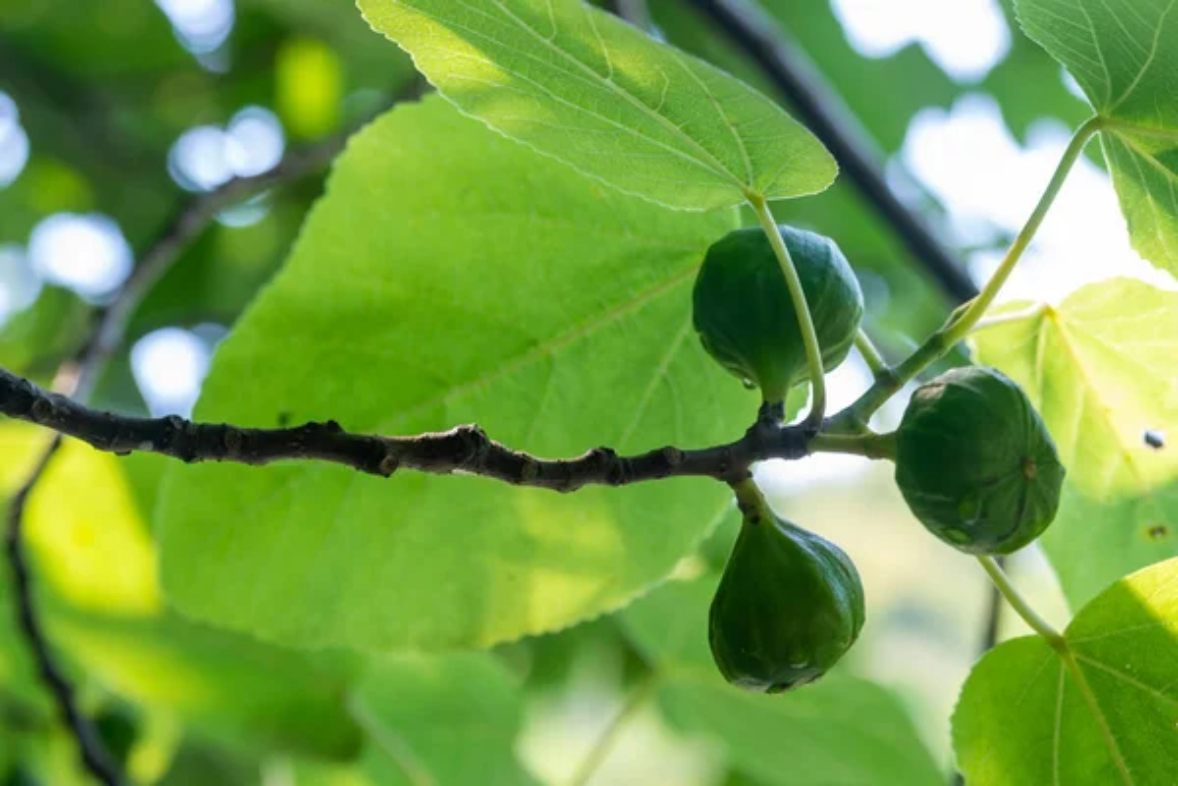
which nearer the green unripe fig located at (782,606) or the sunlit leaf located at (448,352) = the green unripe fig
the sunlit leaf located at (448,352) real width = 4.7 inches
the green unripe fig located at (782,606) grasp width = 1.3 inches
